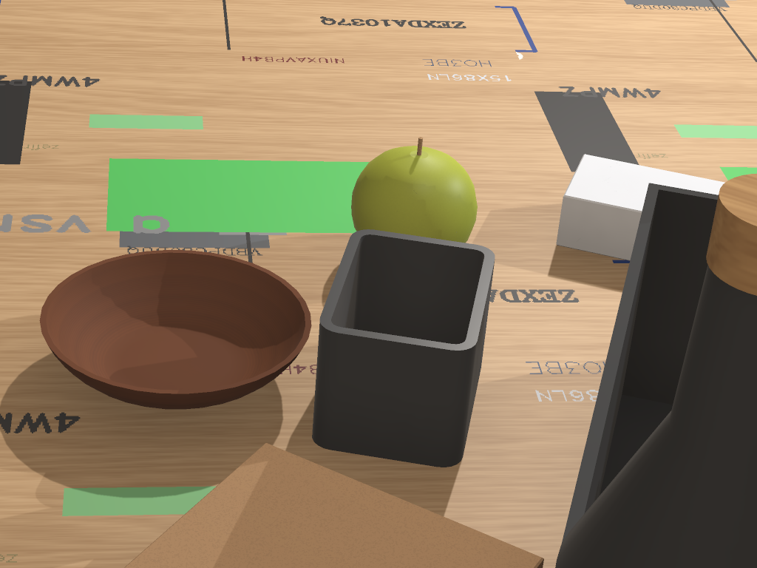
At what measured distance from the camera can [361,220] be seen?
92.8 cm

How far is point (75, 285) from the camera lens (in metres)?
0.856

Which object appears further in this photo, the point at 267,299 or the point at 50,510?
the point at 267,299

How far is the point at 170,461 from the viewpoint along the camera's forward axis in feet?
2.563

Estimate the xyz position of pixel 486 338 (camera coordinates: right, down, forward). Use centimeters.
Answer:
(5.7, 2.9, 89.3)

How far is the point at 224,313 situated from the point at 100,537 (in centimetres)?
17.9

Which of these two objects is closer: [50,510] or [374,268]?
[50,510]

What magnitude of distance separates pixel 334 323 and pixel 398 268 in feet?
0.249

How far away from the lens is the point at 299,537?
0.691m

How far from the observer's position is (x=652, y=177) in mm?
998

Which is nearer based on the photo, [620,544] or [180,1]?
[620,544]

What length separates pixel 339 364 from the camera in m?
0.773

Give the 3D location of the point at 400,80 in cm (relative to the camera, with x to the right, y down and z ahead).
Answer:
(1.5, -14.2, 117.3)

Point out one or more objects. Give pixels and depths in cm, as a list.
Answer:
- bin (399, 373): 77.0 cm

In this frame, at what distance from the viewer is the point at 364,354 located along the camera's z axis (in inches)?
30.24

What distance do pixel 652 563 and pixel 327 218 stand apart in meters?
0.594

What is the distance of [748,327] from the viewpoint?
39.0 cm

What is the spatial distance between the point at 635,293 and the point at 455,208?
0.701 feet
